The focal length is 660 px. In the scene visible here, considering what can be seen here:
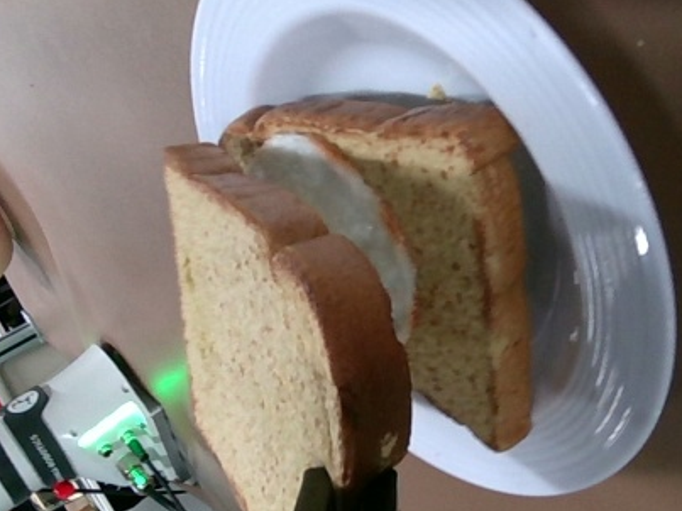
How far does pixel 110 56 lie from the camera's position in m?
0.427

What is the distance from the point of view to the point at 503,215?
179mm

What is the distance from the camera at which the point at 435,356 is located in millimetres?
222

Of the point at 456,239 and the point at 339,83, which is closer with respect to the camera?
the point at 456,239

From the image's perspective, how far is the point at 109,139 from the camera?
50.3cm

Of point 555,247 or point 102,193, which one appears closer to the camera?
point 555,247

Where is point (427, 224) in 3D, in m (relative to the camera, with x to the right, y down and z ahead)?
(0.026, -0.009, 0.196)

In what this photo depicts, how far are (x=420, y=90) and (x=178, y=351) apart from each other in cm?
50.5

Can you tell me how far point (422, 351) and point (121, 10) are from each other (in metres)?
0.279

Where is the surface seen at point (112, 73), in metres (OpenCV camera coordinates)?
(-0.147, -0.118, 0.437)

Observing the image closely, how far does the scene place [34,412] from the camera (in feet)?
2.820

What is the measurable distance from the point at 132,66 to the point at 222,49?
0.569 feet

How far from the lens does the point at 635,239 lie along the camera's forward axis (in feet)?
0.512

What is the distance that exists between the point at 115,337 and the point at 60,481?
199mm

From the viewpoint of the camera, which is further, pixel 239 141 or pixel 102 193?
pixel 102 193

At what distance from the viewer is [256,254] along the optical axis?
0.167m

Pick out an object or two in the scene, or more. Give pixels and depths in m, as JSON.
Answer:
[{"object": "egg-topped slice", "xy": [442, 263], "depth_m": 0.198}]

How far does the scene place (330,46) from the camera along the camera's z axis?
0.749 ft
